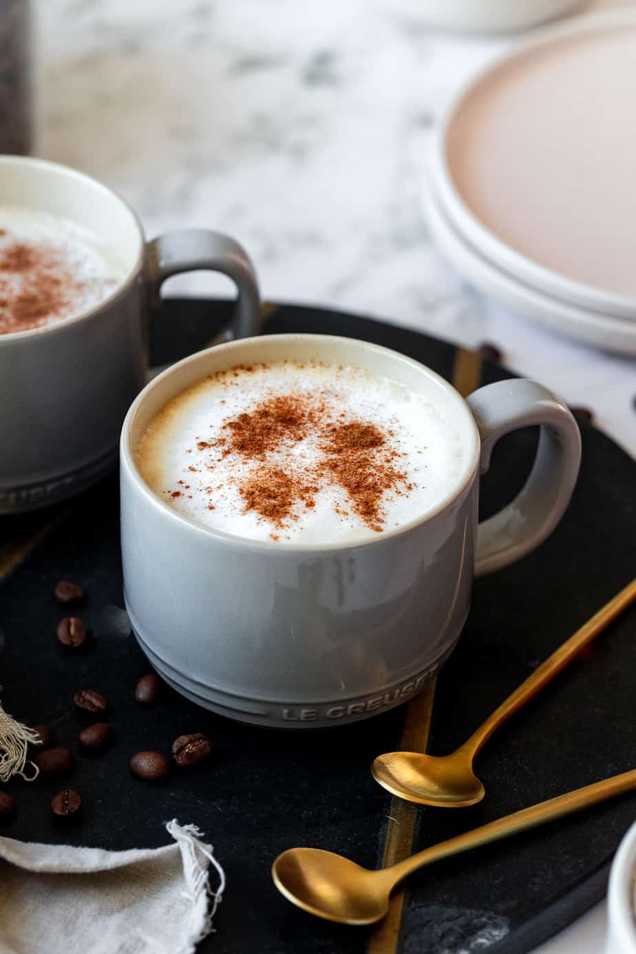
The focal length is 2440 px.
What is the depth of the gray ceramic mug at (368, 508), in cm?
65.5
